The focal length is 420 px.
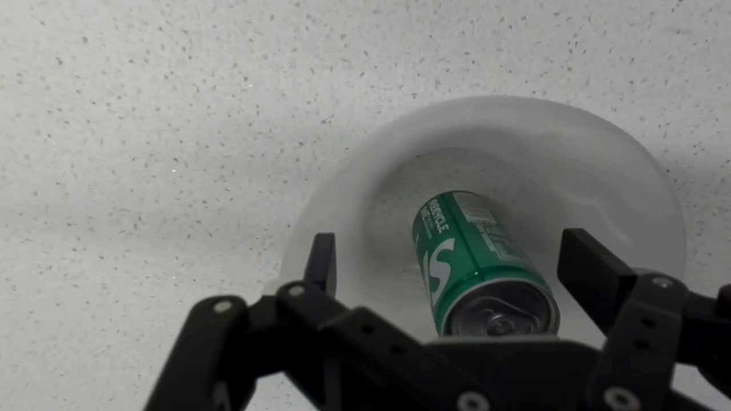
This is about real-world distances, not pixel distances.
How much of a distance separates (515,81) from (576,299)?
0.151 metres

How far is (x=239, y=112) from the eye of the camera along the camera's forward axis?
0.835ft

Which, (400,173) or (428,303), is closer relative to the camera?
(400,173)

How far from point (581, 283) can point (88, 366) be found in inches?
14.14

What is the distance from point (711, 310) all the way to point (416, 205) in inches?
7.17

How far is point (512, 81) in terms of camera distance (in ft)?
0.830

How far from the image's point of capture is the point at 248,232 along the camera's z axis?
287 mm

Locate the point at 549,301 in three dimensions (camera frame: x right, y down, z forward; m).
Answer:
(0.078, 0.041, 0.181)

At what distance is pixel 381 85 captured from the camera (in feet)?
0.824

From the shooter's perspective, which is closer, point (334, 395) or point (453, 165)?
point (334, 395)

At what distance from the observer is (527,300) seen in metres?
0.181

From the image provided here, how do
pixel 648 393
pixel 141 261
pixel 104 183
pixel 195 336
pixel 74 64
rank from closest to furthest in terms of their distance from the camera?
pixel 648 393 < pixel 195 336 < pixel 74 64 < pixel 104 183 < pixel 141 261

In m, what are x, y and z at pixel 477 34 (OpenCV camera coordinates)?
(0.063, -0.099, 0.241)

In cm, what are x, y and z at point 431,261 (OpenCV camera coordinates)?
(3.3, 2.8, 21.7)

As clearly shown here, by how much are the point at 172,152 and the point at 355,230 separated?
0.415ft

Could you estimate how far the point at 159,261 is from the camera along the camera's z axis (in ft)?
0.961

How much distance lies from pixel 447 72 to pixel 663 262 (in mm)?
153

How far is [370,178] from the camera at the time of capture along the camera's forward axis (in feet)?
0.885

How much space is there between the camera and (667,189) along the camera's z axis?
187 mm

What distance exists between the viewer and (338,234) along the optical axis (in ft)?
0.927

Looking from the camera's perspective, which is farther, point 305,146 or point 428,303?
point 428,303

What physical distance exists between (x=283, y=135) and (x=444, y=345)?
0.195 meters

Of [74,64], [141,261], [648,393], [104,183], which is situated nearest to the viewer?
[648,393]
